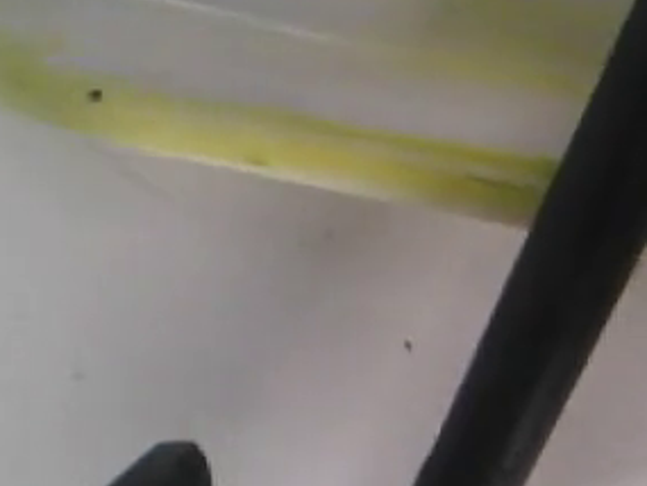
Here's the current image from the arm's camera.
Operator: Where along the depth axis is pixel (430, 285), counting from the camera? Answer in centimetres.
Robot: roughly 14.6 cm
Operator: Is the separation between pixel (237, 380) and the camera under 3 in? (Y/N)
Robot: N
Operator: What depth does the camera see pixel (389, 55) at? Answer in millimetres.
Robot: roughly 136 mm
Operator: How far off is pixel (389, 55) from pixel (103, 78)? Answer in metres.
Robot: roughly 0.035 m
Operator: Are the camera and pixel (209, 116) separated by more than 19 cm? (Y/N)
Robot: N
